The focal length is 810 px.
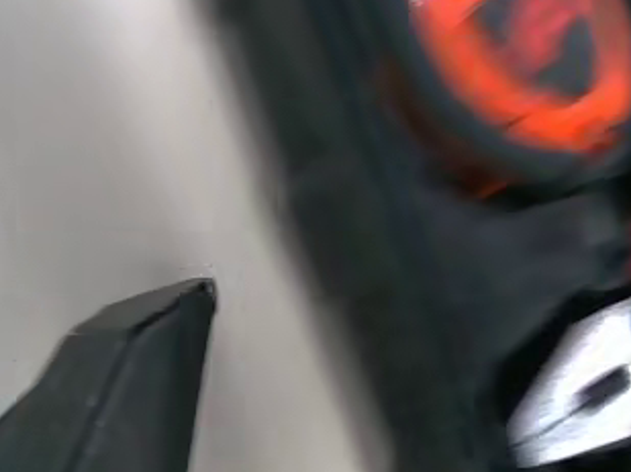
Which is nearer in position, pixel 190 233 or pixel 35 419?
pixel 35 419

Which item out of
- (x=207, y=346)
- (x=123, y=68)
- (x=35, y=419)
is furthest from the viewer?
(x=123, y=68)

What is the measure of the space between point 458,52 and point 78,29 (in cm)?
5.6

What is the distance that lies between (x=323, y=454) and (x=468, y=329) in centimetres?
2.9

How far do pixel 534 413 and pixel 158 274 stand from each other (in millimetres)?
58

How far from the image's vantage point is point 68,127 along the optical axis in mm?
119

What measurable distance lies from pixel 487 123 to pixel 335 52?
0.98 inches

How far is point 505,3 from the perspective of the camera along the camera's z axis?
131mm

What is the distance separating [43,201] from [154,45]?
31 millimetres

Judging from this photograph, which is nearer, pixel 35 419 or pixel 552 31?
pixel 35 419

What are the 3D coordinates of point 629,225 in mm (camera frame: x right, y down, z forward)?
(56, -2, 140)

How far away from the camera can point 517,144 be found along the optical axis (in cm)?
12.3

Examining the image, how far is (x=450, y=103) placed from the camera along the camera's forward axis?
11.9 centimetres

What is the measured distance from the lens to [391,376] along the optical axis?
119mm

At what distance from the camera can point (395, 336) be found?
0.117 meters

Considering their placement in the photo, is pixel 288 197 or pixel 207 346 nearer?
pixel 207 346

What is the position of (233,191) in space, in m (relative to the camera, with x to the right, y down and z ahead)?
(-0.012, -0.007, 0.127)

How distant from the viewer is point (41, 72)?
119 mm

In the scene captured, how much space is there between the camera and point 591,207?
0.434 feet

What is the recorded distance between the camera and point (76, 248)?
114mm

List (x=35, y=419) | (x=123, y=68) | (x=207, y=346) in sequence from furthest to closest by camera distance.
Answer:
1. (x=123, y=68)
2. (x=207, y=346)
3. (x=35, y=419)

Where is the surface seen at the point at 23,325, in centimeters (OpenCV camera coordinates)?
(-3.7, 1.2, 10.8)

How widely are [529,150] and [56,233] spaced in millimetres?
70
